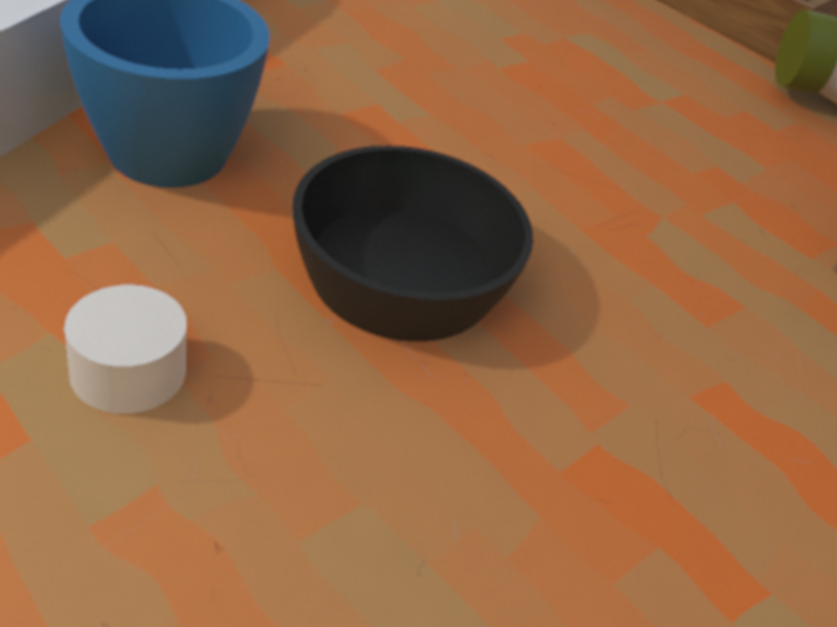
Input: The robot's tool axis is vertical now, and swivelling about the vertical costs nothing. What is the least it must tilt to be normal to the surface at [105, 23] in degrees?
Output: About 82 degrees.
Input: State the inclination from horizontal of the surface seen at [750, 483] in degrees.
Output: About 0 degrees.
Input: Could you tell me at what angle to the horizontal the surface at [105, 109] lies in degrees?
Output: About 78 degrees.
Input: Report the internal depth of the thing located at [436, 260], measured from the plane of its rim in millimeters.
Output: About 17 mm.
